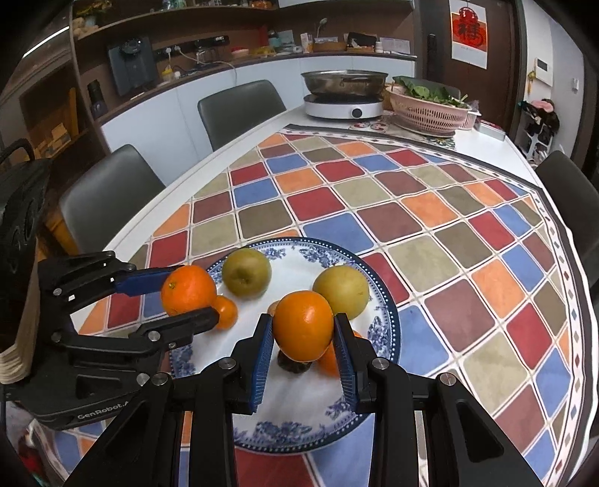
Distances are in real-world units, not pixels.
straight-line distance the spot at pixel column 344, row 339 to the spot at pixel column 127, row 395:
0.102 meters.
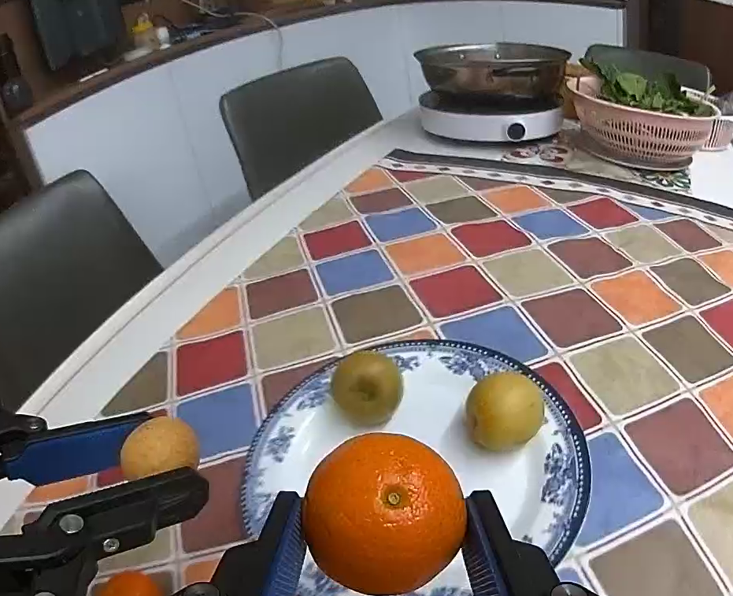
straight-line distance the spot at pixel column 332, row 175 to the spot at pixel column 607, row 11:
1.458 meters.
